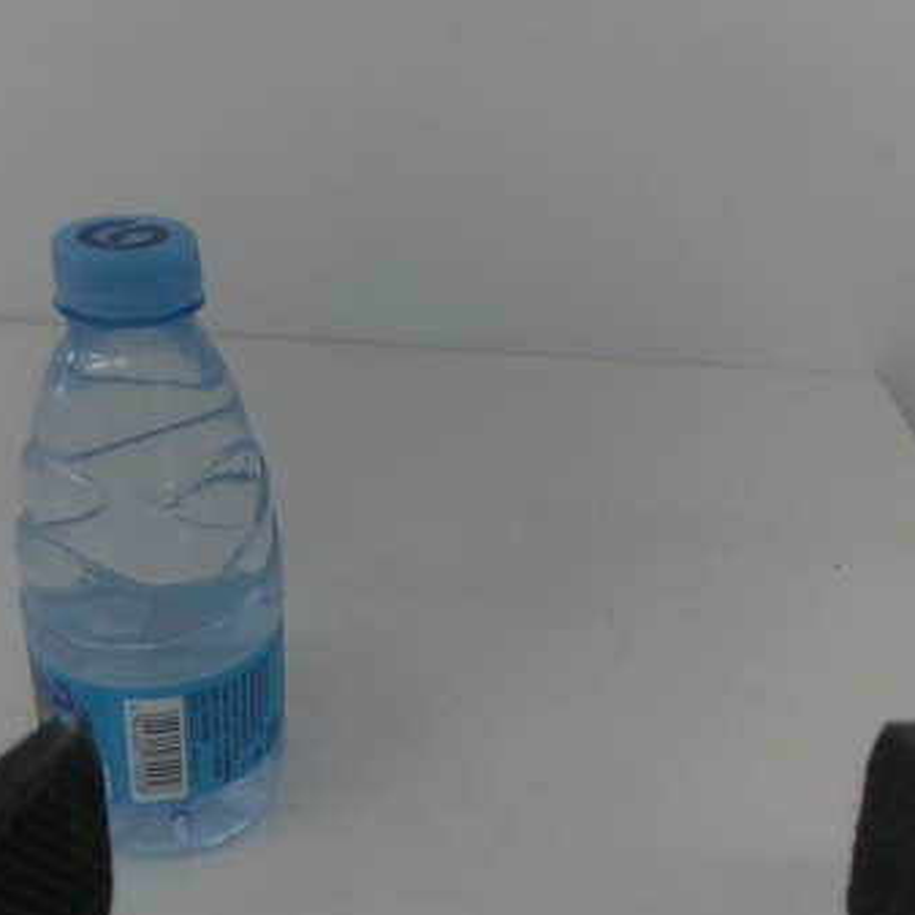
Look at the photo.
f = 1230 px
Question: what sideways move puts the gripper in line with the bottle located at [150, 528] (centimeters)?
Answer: Looks like 7.0 cm to the left.

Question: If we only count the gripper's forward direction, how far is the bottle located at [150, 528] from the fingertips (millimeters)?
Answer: Roughly 165 mm ahead of the tips.

